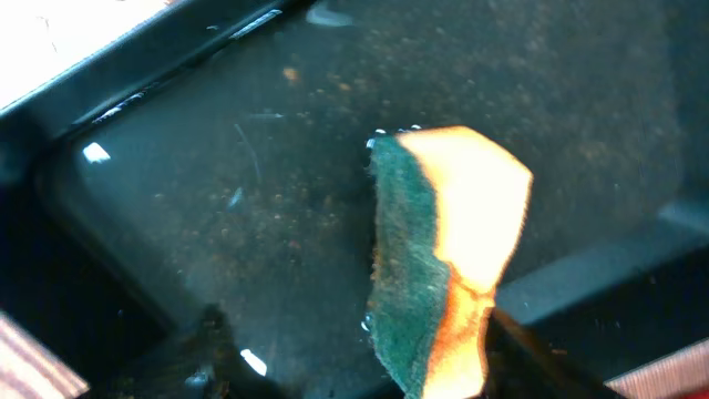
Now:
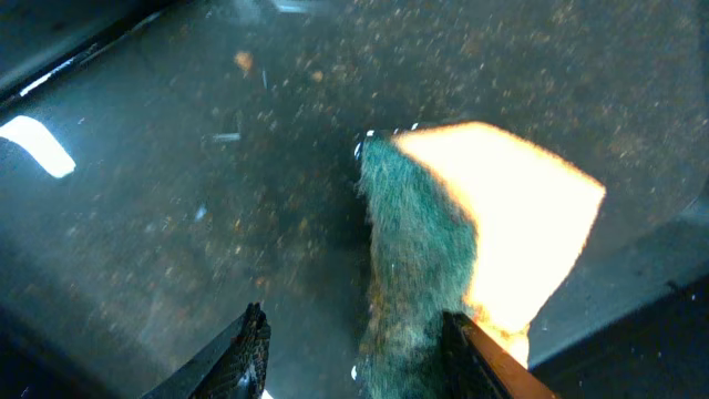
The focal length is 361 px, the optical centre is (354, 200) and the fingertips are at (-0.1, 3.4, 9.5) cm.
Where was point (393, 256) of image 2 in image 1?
[389, 223]
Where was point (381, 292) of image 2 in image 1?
[380, 251]
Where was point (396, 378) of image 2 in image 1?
[387, 322]
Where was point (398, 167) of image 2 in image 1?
[400, 157]
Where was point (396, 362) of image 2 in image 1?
[388, 309]
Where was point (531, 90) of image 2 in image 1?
[510, 102]
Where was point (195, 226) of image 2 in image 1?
[246, 197]
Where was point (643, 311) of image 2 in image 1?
[610, 290]
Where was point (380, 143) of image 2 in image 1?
[385, 139]
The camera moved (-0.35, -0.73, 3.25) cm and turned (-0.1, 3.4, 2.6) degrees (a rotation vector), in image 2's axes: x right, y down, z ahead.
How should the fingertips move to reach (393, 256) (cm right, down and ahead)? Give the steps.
In image 1: (389, 223)
Lens distortion: small
Corrected for the turn = (389, 223) rotated by (0.1, -3.4, -2.6) degrees = (368, 221)
Disparity in y = 221 − 256 = -35 px
Pixels from centre = 221 − 200 = 21 px
Depth = (focal length × move down − pixels from centre × move ahead) ÷ disparity = (361 × (-0.73) − 21 × 3.25) ÷ (-35) = (-263.53 − 68.25) ÷ (-35) = -331.78 ÷ (-35) = 9.5 cm
Right of the camera = (x − centre x) × depth ÷ focal length = (393 − 354) × 9.5 ÷ 361 = 1.0 cm
Down from the camera = (y − centre y) × depth ÷ focal length = (256 − 200) × 9.5 ÷ 361 = 1.5 cm
Offset = (right, down, depth) − fingertips = (1.0, 1.5, 9.5) − (-0.1, 3.4, 9.5) = (1.1, -1.9, 0.0) cm
Would closing now pinch that exact spot? maybe
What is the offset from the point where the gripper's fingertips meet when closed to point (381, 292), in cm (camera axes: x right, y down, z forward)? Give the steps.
In image 1: (380, 251)
Lens distortion: small
Corrected for the turn = (380, 251) rotated by (0.1, -3.4, -2.6) degrees = (361, 249)
Disparity in y = 249 − 292 = -43 px
Pixels from centre = 249 − 200 = 49 px
Depth = (focal length × move down − pixels from centre × move ahead) ÷ disparity = (361 × (-0.73) − 49 × 3.25) ÷ (-43) = (-263.53 − 159.25) ÷ (-43) = -422.78 ÷ (-43) = 9.8 cm
Right of the camera = (x − centre x) × depth ÷ focal length = (381 − 354) × 9.8 ÷ 361 = 0.7 cm
Down from the camera = (y − centre y) × depth ÷ focal length = (292 − 200) × 9.8 ÷ 361 = 2.5 cm
Offset = (right, down, depth) − fingertips = (0.7, 2.5, 9.8) − (-0.1, 3.4, 9.5) = (0.8, -0.9, 0.3) cm
Would closing now pinch that exact spot? maybe
